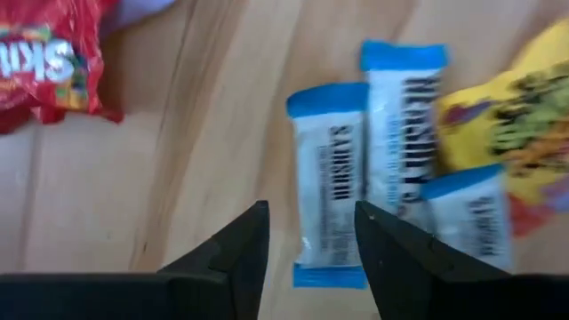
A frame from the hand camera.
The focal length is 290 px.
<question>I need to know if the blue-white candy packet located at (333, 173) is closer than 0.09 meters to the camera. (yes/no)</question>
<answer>no</answer>
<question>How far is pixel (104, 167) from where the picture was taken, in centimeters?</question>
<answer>13.7 centimeters</answer>
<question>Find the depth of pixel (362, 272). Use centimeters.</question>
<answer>13.2 centimeters</answer>
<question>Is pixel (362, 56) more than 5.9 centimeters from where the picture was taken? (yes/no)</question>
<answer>yes</answer>
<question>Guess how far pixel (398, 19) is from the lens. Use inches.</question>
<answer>4.6 inches</answer>
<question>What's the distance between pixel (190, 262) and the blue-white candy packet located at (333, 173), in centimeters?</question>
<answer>7.3 centimeters</answer>
